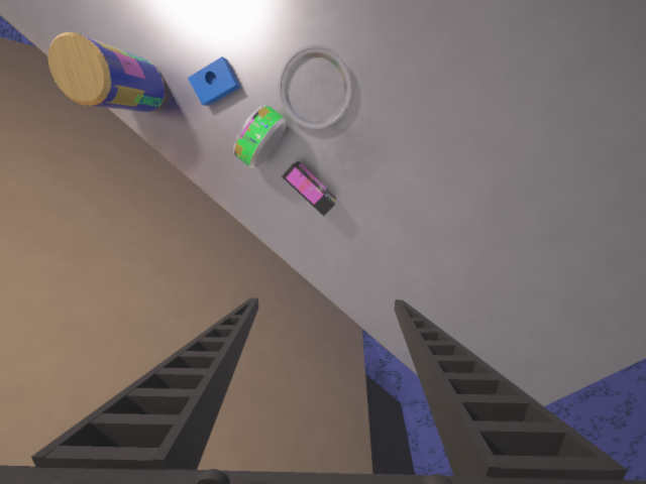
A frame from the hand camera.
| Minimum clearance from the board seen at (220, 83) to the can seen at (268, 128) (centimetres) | 5.4 cm |
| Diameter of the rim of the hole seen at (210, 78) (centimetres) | 1.7 cm |
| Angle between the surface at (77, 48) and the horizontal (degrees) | 0° |
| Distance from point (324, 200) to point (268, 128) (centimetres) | 12.3 cm |
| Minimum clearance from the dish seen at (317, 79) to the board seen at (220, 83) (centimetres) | 6.1 cm |
